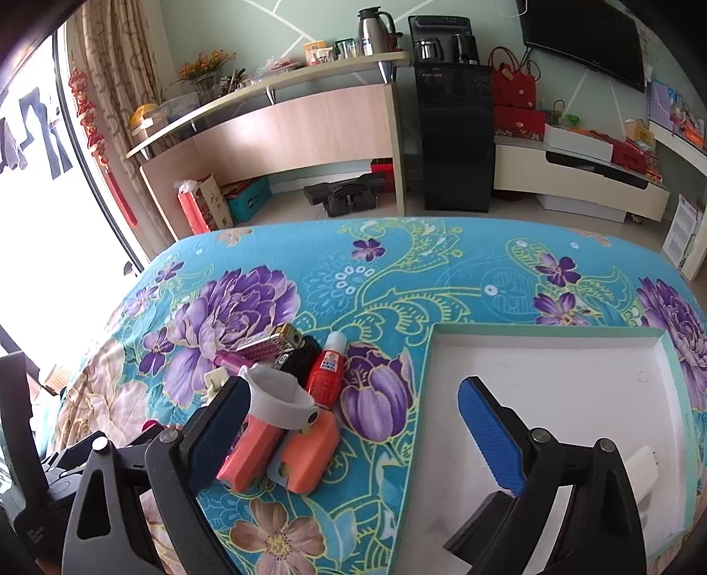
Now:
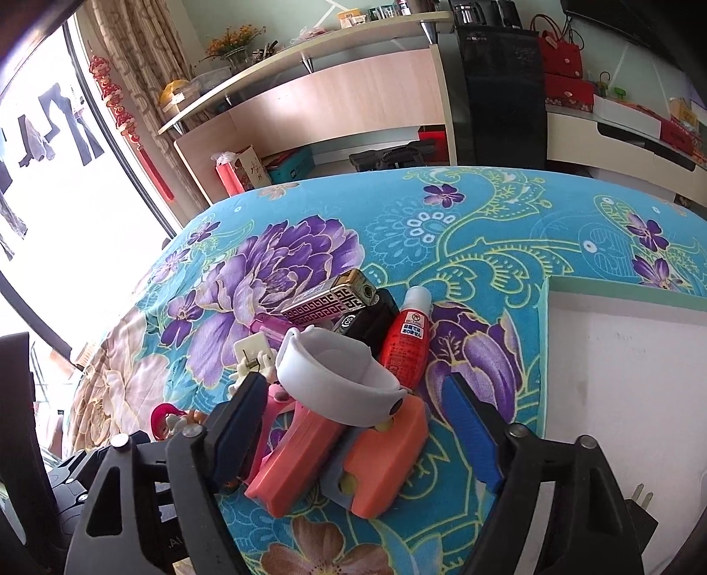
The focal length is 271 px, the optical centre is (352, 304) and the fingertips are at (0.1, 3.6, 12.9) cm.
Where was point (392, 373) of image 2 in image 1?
[311, 395]
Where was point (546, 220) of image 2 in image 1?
[453, 270]
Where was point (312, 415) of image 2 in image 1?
[259, 422]
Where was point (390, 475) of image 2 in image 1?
[313, 464]
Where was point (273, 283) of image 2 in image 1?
[230, 324]
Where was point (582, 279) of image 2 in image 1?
[466, 324]
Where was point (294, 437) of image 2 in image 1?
[247, 437]
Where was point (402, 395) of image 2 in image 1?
[316, 409]
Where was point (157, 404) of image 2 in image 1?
[143, 421]
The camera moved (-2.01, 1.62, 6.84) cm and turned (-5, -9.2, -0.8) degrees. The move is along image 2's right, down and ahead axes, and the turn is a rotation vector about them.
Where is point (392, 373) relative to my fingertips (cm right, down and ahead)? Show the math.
In image 1: (311, 395)
Lens distortion: small
Corrected for the turn = (311, 395) rotated by (5, 9.2, 0.8) degrees = (354, 368)
Parallax in x = 354 − 392 = -38 px
Pixels from centre = 354 − 352 = 2 px
Depth = (focal length × move right − pixels from centre × move ahead) ÷ parallax = (271 × (-2.01) − 2 × 6.84) ÷ (-38) = (-544.71 − 13.68) ÷ (-38) = -558.39 ÷ (-38) = 14.7 cm
Right of the camera ≈ 2.2 cm
Down from the camera ≈ 3.9 cm
Offset = (right, down, depth) − fingertips = (2.2, 3.9, 14.7) − (0.1, 3.6, 12.9) = (2.1, 0.3, 1.8) cm
Between the fingers? no
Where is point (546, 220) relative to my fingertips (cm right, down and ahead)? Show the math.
In image 1: (453, 270)
Lens distortion: too large to triangulate
Depth by eye ≈ 19.6 cm
Right of the camera ≈ 18.1 cm
Down from the camera ≈ -7.7 cm
Offset = (right, down, depth) − fingertips = (18.1, -7.7, 19.6) − (0.1, 3.6, 12.9) = (18.0, -11.3, 6.7) cm
Between the fingers? no
